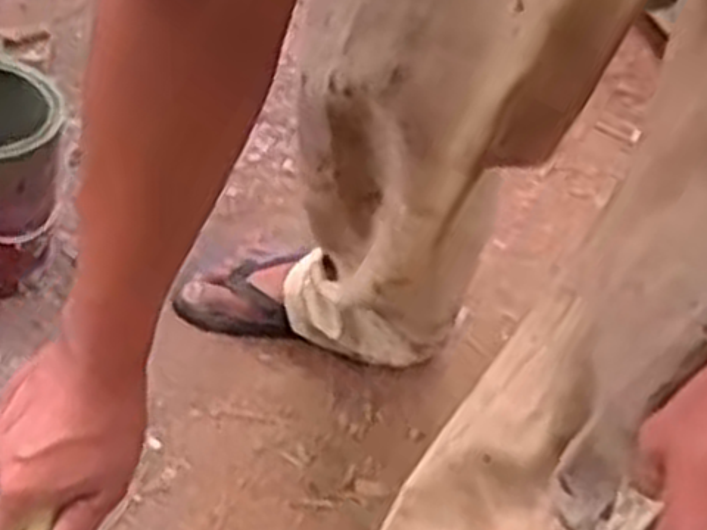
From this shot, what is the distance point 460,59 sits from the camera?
71.6 centimetres

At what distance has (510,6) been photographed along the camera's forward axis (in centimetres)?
67.9

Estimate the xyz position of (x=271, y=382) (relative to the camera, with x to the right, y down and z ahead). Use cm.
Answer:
(-8.3, 11.6, 117.3)

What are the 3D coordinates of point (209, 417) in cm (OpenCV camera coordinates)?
(-13.7, 14.6, 111.6)

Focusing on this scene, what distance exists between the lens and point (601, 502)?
2.089 ft

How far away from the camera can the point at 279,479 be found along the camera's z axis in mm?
1088

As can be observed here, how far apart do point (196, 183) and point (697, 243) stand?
0.740 ft

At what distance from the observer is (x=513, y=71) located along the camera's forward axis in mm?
700

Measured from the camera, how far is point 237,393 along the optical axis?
114.5 cm

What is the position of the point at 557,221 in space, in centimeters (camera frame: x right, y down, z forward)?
(22.3, -5.0, 146.5)

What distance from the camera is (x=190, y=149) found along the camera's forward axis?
552 millimetres

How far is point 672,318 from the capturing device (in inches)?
23.11

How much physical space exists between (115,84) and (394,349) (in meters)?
0.628

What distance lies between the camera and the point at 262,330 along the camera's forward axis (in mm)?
1182
